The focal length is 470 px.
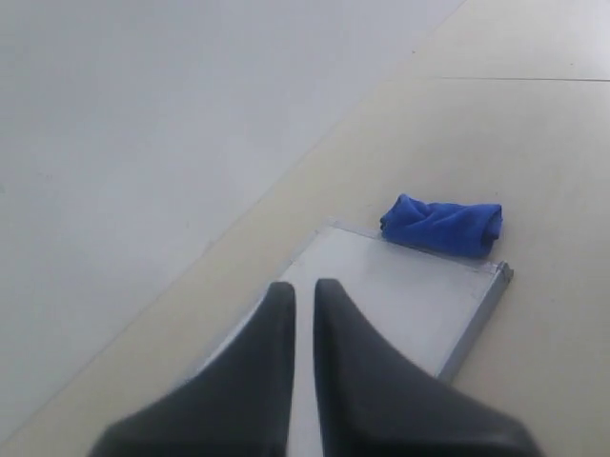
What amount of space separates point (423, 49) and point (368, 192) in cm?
50.4

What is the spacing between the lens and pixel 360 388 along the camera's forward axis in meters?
0.065

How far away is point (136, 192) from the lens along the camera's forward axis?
0.675 metres

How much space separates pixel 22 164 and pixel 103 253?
0.163 metres

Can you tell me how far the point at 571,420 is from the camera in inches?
16.82

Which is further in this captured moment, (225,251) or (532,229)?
(225,251)

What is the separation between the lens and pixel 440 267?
1.991ft

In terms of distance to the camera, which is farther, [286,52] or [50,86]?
[286,52]

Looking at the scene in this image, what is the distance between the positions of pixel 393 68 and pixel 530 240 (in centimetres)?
61.3

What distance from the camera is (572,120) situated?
733 mm

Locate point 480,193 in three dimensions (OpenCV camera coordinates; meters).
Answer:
(0.257, -0.020, 0.682)

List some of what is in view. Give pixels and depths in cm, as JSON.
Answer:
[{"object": "blue cloth", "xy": [440, 225], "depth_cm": 61.7}, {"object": "whiteboard", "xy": [399, 296], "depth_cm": 59.4}]

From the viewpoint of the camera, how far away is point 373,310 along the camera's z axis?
1.944 feet

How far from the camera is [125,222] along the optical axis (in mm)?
674

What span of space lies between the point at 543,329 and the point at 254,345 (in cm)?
50.3

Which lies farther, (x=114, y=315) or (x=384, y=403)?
(x=114, y=315)

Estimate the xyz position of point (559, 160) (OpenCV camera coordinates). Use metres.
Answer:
(0.367, -0.067, 0.677)

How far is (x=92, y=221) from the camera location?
63.9cm
